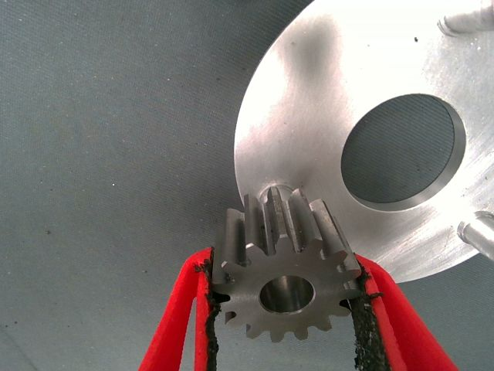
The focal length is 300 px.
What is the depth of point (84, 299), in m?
0.16
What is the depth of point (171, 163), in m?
0.12
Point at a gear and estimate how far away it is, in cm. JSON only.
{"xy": [285, 266], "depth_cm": 7.6}
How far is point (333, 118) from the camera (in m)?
0.11
